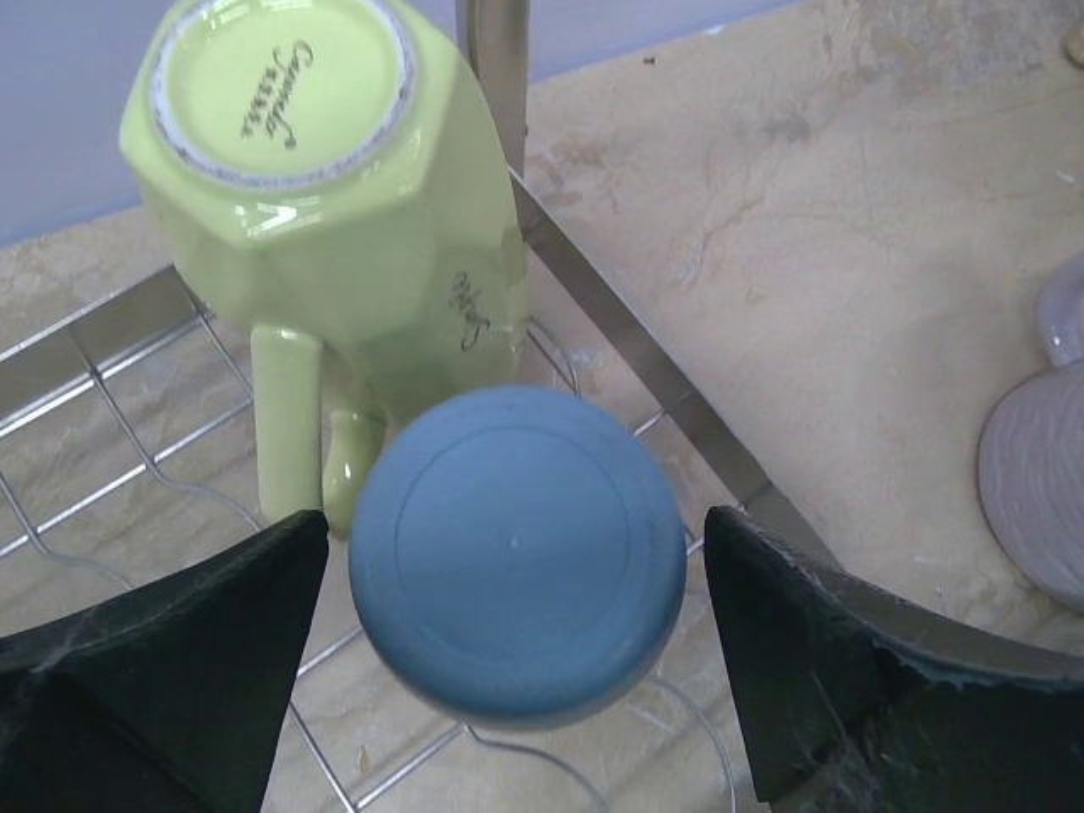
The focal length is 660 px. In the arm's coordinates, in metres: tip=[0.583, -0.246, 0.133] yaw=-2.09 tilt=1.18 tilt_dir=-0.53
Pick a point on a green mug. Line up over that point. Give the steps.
Green mug: at (310, 144)
Spot straight below the gripper: (514, 523)
Offset right in the image ≈ -0.035 m
Offset up in the image ≈ 0.055 m
Image right, in the arm's axes = (cos(yaw), sin(yaw)) = (cos(-2.09), sin(-2.09)) = (-0.496, -0.868)
Image up, in the arm's axes = (-sin(yaw), cos(yaw)) = (0.868, -0.496)
Move = offset right × image right + offset up × image up = -0.035 × (-0.496, -0.868) + 0.055 × (0.868, -0.496) = (0.065, 0.003) m
New position = tip + move = (0.583, -0.246) + (0.065, 0.003) = (0.648, -0.243) m
Length of the move = √(0.065² + 0.003²) = 0.065 m
Lined up before moving (within 0.02 m)? 0.065 ≥ 0.02, so no
